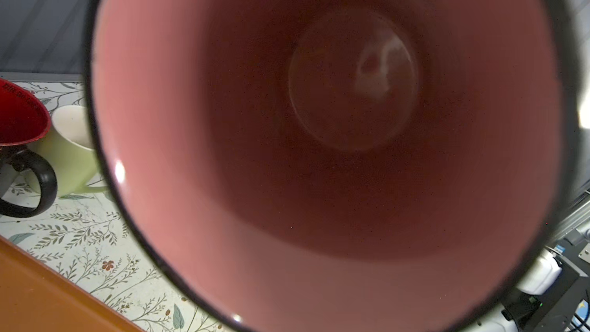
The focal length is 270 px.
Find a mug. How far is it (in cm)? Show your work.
Position in the image: (65, 147)
Edge pixels: (53, 111), (75, 193)
Size in the image = √((75 - 53)² + (193 - 111)²) = 85 px
True size ≈ 11.2 cm
Distance from the camera = focal length · true size / size in the image = 270 · 11.2 / 85 = 35.6 cm
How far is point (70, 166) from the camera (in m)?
0.343
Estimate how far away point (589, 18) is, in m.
0.572
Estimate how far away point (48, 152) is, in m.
0.328
